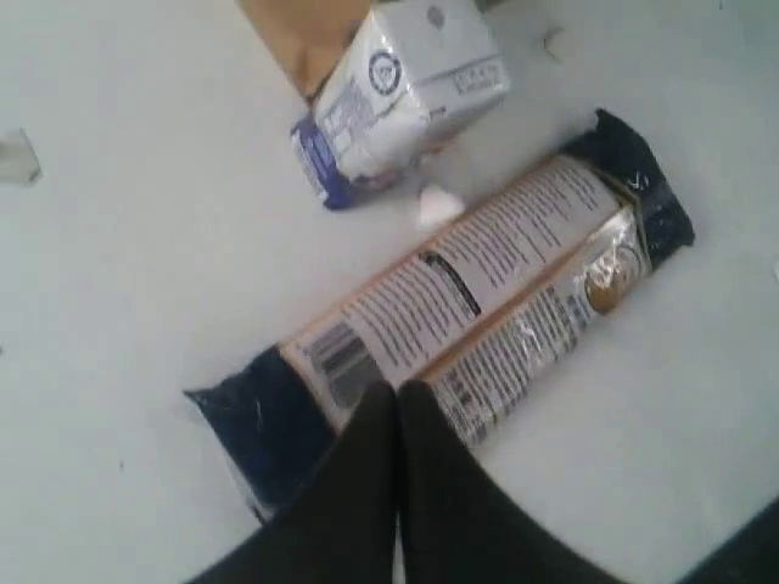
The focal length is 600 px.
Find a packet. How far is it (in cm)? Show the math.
Pixel: (493, 298)
Edge pixels: (403, 258), (509, 413)
Apparent size = √((509 − 403)² + (413 − 258)²) = 188 px
Actual size ≈ 8.5 cm
Depth = focal length × actual size ÷ apparent size = 600 × 8.5 ÷ 188 = 27.1 cm
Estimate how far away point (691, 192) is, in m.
0.395
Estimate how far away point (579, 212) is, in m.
0.307
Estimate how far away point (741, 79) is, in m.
0.449
